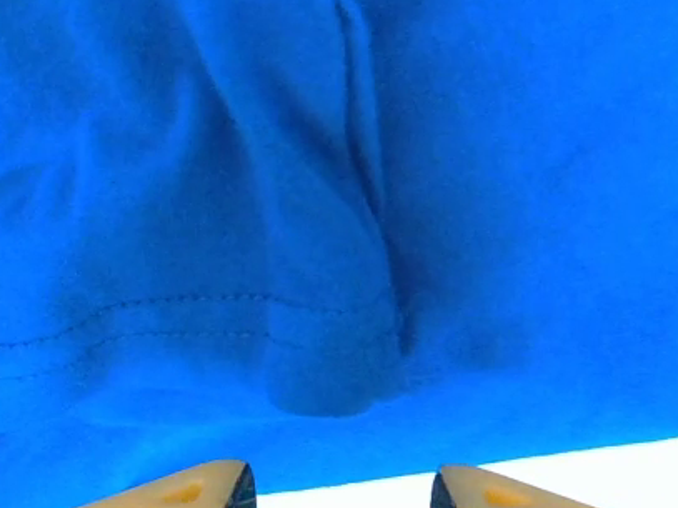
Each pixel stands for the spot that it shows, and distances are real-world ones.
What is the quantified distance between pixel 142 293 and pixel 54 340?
0.71 inches

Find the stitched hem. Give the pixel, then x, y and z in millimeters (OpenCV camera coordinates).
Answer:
[65, 333], at (-46, 14, 111)

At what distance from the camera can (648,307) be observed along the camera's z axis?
0.106 m

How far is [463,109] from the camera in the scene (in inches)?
3.89

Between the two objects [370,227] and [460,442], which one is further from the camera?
[460,442]

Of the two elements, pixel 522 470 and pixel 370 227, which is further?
pixel 522 470

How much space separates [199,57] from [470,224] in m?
0.049

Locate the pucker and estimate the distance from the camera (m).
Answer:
(373, 234), 0.104 m

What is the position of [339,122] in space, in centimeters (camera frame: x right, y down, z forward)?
(0.0, -2.0, 9.8)

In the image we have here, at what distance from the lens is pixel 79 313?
0.361 feet

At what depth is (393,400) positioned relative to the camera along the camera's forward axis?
4.70 inches

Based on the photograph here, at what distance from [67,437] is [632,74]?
0.119 m

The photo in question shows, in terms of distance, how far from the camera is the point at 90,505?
0.248 ft

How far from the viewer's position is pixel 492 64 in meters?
0.096

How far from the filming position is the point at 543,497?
0.260 ft

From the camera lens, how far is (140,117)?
99 mm

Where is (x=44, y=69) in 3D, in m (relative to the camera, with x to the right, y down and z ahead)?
(-0.045, -0.028, 0.099)

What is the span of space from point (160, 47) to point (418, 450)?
86 mm
